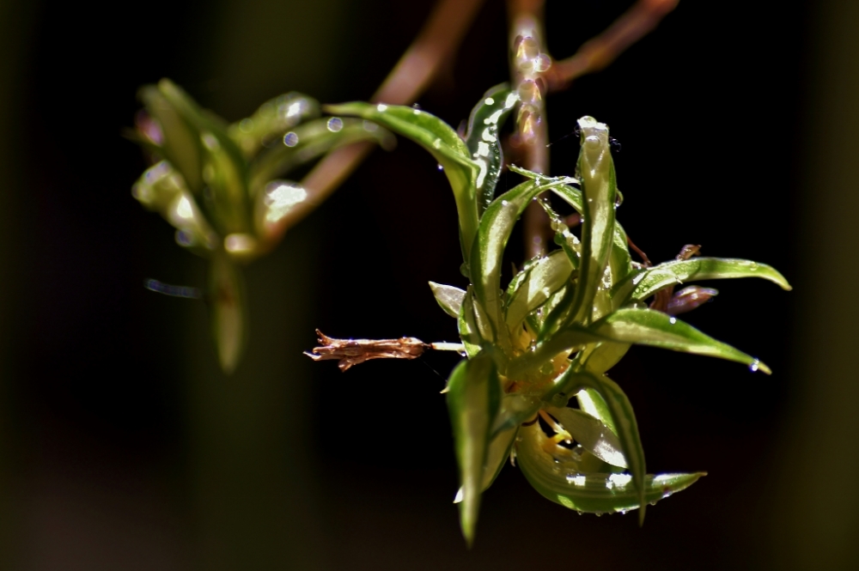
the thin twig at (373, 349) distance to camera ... 0.196 m
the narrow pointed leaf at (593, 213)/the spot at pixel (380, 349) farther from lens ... The spot at pixel (380, 349)
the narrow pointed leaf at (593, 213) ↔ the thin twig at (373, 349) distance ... 0.051 m
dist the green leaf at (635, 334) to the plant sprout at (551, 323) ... 0.019 m
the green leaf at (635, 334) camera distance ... 0.159 m
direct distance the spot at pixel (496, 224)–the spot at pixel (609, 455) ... 0.040 m
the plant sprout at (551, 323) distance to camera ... 0.175 m
